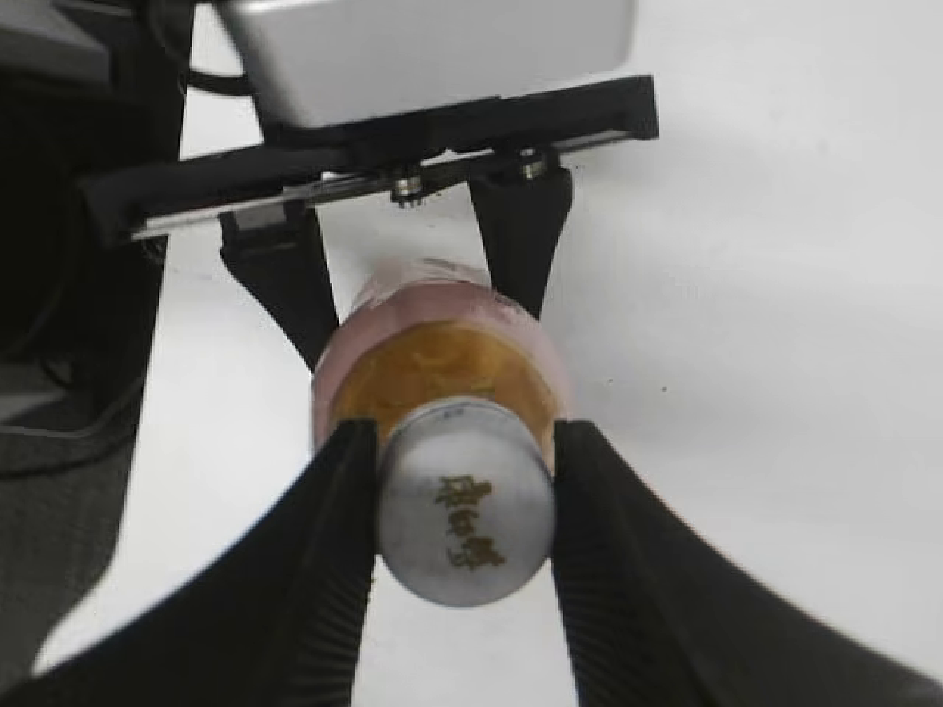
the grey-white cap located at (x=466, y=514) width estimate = 2.6 cm
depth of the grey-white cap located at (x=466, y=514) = 10.5 cm
